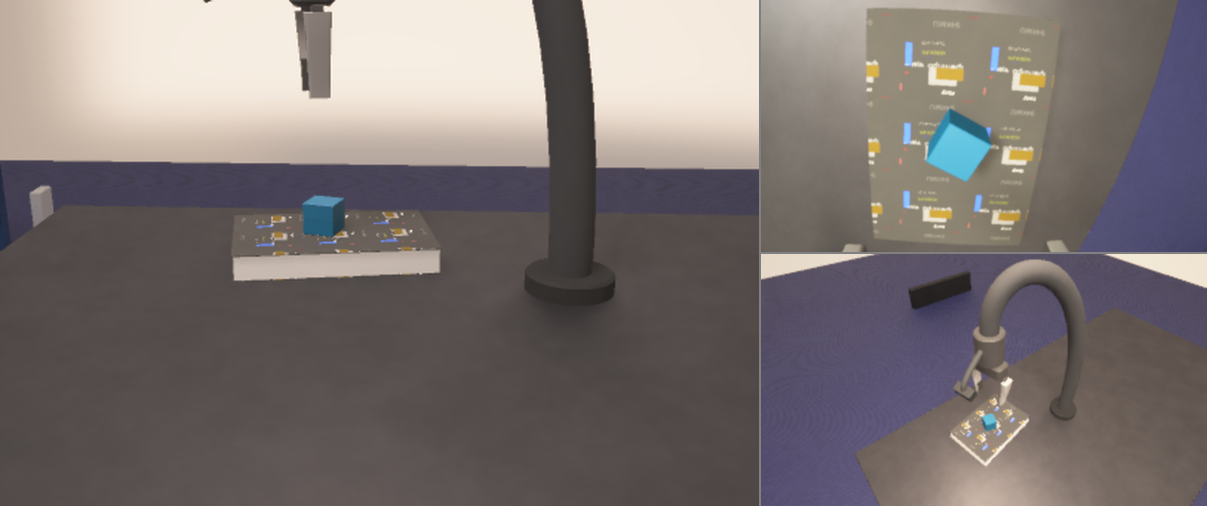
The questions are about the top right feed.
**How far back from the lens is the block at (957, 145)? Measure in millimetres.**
233 millimetres

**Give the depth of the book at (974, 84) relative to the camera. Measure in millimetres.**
254 millimetres

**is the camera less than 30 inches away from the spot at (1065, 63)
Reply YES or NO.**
YES

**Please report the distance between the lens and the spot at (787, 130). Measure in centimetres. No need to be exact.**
28 centimetres

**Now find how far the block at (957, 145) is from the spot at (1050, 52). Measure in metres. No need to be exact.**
0.10 metres

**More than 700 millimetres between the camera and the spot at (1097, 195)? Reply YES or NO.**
NO

